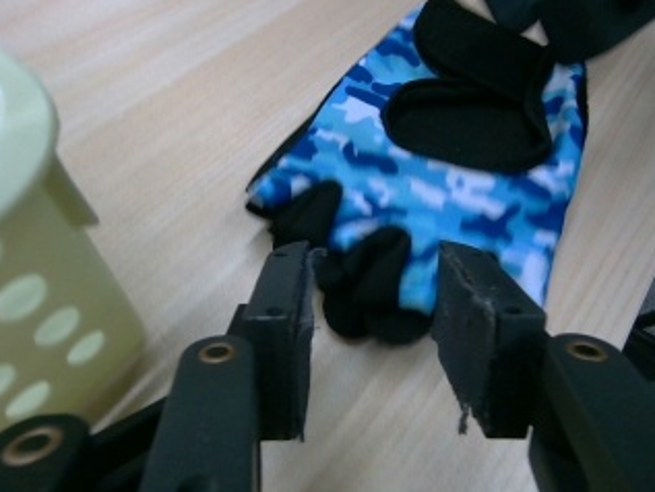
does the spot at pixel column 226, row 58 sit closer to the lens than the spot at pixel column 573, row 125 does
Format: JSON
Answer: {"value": false}
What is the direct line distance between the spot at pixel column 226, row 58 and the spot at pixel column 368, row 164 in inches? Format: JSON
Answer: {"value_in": 3.7}
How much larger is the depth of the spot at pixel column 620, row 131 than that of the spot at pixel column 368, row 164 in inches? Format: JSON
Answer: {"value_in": 1.7}
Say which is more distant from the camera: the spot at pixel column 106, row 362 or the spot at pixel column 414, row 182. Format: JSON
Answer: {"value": "spot at pixel column 414, row 182"}
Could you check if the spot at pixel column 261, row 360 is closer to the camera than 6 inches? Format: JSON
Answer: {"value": true}
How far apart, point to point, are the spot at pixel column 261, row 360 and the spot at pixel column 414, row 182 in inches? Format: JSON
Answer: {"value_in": 3.3}
